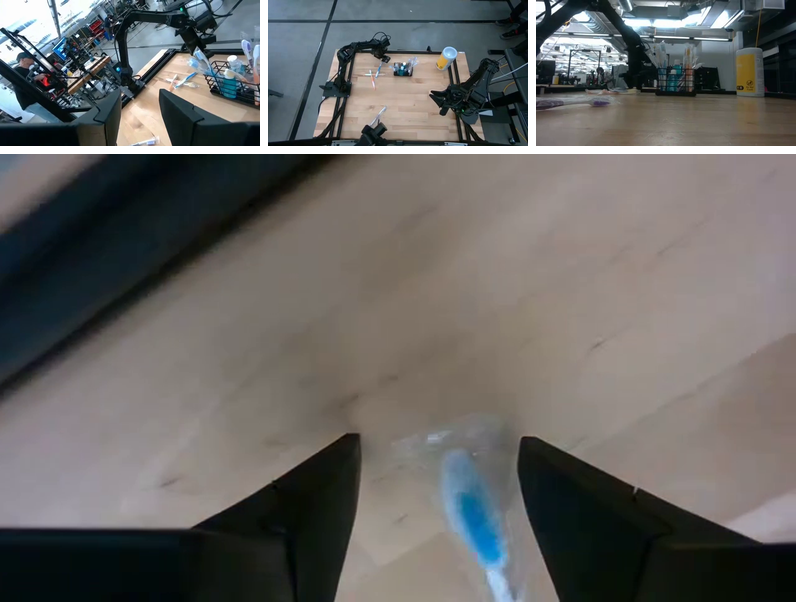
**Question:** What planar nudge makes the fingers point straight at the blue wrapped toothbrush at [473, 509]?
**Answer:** Right by 1.1cm, then down by 1.9cm.

